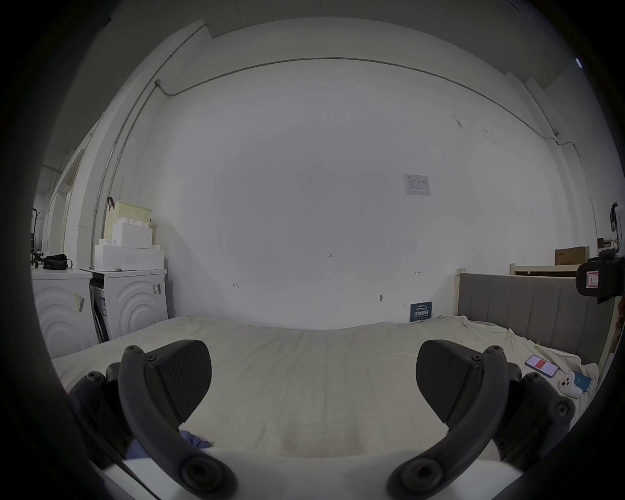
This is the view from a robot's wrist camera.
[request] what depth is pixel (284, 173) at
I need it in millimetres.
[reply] 1234
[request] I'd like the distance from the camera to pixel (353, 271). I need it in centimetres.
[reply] 116.4
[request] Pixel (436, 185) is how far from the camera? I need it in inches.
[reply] 45.9
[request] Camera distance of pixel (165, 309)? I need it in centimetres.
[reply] 106.8
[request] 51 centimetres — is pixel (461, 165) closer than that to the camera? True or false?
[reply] False
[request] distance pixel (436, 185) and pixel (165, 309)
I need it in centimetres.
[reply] 229.8
